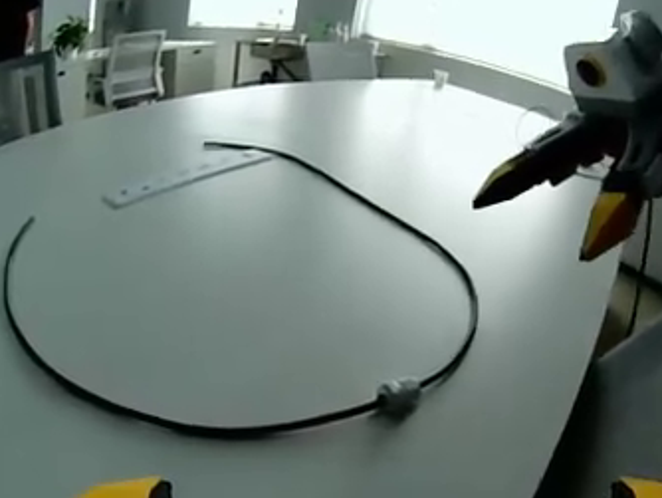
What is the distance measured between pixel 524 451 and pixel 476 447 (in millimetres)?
39

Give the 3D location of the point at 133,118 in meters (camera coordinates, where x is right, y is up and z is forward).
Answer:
(-0.500, 0.336, 0.939)

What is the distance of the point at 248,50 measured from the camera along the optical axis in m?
3.51

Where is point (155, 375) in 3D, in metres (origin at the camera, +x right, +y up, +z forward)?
(-0.139, -0.094, 0.297)

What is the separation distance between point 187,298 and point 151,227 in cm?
15.8

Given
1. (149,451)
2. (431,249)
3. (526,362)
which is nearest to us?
(149,451)

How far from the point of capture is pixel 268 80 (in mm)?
3406

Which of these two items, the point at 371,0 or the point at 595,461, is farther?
the point at 371,0

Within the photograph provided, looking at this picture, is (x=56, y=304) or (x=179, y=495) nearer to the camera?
(x=179, y=495)

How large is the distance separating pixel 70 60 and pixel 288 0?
1.92 m

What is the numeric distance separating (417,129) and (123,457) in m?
0.98

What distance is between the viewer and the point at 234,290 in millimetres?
398

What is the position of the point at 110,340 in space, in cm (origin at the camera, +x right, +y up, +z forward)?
(-19.4, -7.2, 32.1)

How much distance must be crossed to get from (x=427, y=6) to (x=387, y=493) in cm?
297.9

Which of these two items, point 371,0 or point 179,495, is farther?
point 371,0

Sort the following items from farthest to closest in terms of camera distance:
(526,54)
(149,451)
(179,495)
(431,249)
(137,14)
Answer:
1. (137,14)
2. (526,54)
3. (431,249)
4. (149,451)
5. (179,495)

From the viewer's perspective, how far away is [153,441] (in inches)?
9.72

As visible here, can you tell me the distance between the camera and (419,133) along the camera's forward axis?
1010mm

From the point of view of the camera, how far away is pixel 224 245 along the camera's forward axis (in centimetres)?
46.7

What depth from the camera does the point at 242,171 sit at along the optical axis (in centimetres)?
66.1

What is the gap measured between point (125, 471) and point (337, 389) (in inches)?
6.63

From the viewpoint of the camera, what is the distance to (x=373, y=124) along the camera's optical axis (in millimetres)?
1024

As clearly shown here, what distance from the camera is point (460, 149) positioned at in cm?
93.3
